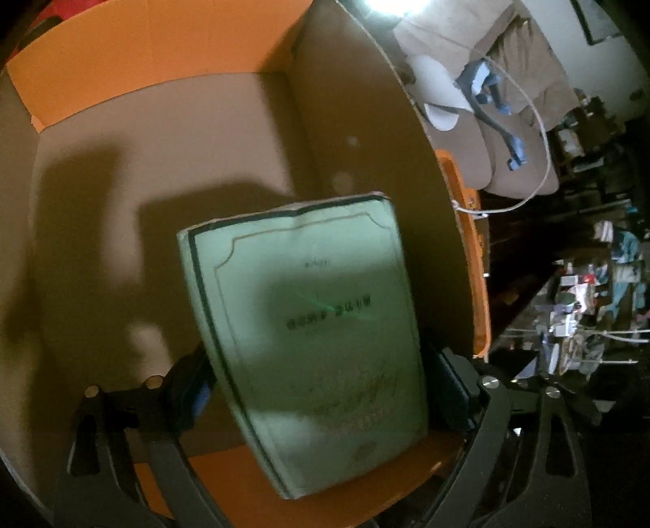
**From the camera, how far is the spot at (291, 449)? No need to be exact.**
Roughly 0.08 m.

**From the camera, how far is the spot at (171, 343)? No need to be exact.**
Roughly 0.13 m.

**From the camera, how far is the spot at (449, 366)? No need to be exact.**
Roughly 0.08 m.

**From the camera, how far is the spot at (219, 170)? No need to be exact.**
Roughly 0.15 m.

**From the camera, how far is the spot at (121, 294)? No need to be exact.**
Roughly 0.12 m.

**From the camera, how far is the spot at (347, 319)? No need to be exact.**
Roughly 0.09 m.

